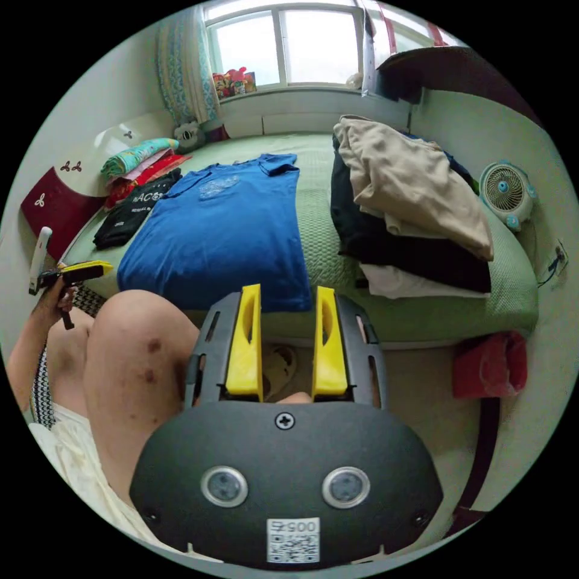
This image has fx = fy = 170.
Input: Estimate, in the real 3D scene, the distance from point 243,161 to point 385,195. Give it in millimetres.
Output: ~747 mm
Input: In this picture, how far from the camera is point 152,209? Give it in millimetres.
Output: ~454 mm
Input: What's the distance between point 259,191 and point 230,230? Give it in millimetres.
Output: ~166 mm
